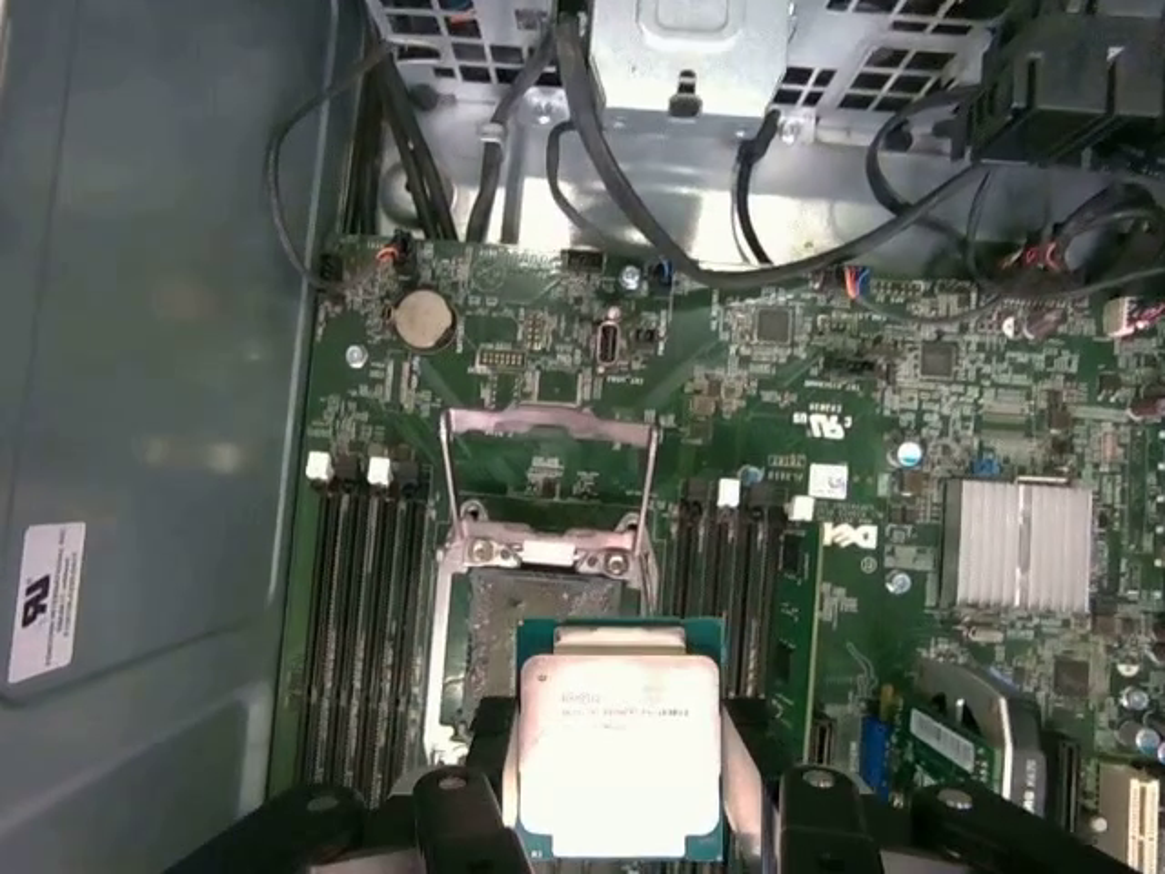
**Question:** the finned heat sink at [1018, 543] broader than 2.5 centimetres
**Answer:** Yes.

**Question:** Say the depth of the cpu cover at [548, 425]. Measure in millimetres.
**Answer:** Approx. 253 millimetres.

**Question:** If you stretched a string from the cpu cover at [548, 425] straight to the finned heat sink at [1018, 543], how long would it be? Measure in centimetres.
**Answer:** Approx. 16.1 centimetres.

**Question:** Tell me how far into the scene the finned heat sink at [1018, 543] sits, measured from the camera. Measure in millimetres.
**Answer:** Approx. 236 millimetres.

